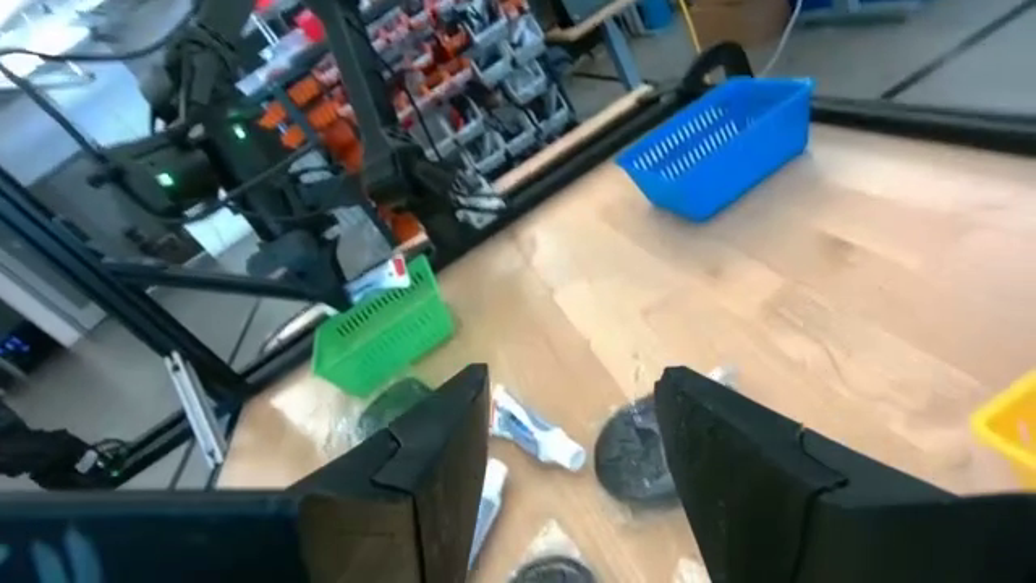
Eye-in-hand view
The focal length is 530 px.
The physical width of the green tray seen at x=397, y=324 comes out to 14.3 cm.
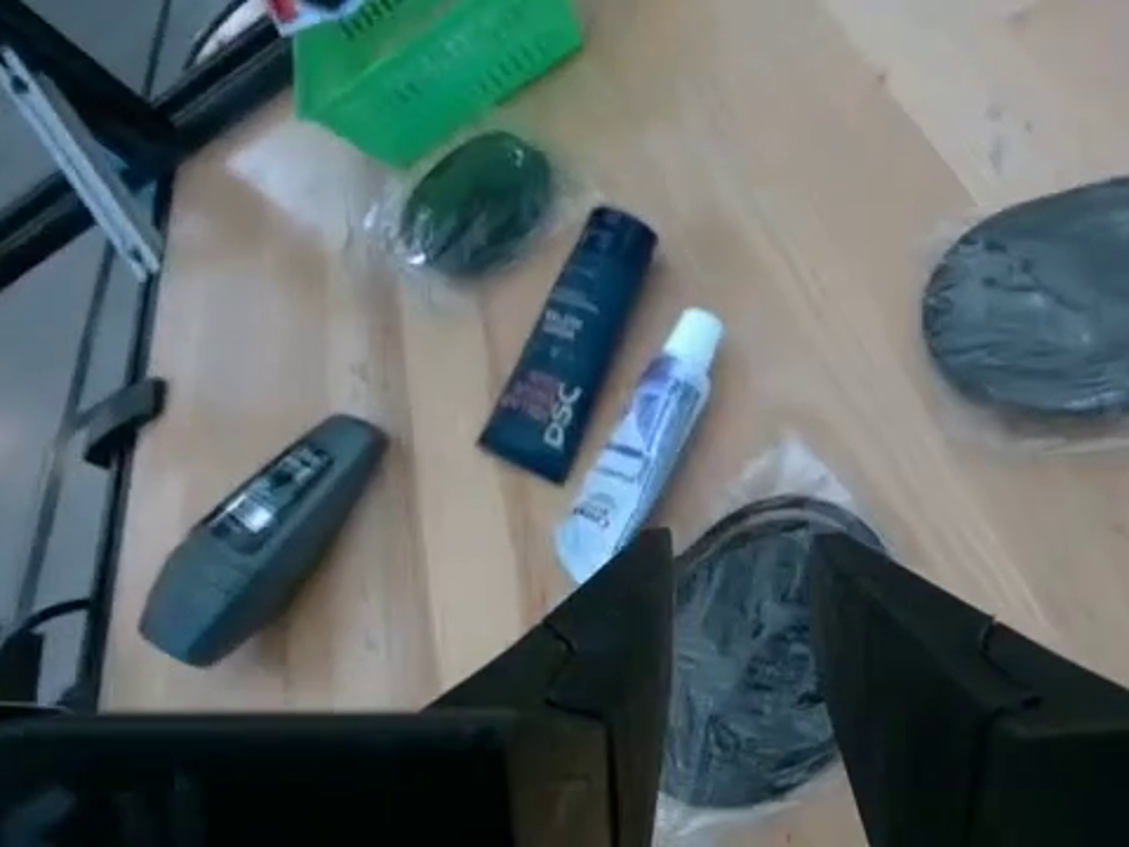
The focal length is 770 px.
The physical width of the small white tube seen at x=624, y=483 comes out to 2.3 cm.
